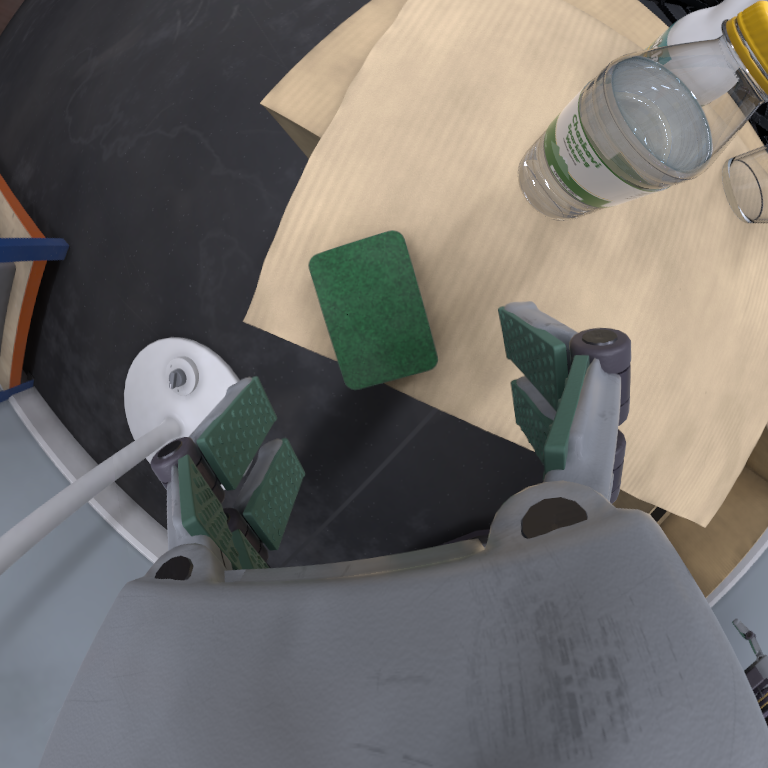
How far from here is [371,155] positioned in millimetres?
220

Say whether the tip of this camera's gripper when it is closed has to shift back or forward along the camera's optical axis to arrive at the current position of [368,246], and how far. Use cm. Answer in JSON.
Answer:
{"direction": "forward", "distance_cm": 8.0}

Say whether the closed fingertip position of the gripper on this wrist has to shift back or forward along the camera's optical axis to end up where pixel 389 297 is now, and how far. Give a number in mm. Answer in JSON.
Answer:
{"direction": "forward", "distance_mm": 88}

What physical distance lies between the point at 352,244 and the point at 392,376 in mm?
90

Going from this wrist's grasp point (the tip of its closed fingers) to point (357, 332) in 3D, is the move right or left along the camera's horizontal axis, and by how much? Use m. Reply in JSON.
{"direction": "left", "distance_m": 0.020}

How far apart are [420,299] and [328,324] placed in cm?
6.2

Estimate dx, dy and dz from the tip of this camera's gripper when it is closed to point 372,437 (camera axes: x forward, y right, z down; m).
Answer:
(0.464, -0.022, 0.082)

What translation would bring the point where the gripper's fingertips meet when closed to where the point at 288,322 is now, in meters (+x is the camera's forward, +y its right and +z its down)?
(0.129, -0.076, -0.057)

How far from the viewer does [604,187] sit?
132mm

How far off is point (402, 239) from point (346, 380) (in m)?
0.099

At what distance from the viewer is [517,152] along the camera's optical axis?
21.0 cm

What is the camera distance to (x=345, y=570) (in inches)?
1.68

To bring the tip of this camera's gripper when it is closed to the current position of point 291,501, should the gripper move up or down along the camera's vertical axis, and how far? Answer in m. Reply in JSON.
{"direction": "down", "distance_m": 0.037}

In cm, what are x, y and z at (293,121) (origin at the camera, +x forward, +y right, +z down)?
(21.7, -7.2, -20.9)

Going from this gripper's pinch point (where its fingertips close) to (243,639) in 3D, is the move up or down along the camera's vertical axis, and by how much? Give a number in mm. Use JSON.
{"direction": "down", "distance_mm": 19}

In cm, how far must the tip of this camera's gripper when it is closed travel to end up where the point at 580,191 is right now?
15.9

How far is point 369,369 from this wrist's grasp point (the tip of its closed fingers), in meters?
0.104

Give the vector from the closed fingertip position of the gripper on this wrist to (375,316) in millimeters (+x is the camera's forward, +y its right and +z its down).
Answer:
(92, -8, -53)

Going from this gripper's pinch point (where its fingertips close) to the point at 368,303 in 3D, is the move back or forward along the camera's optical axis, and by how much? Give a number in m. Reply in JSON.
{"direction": "forward", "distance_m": 0.090}

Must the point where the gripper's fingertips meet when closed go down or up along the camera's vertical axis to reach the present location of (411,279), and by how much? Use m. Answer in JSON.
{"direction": "up", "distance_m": 0.075}
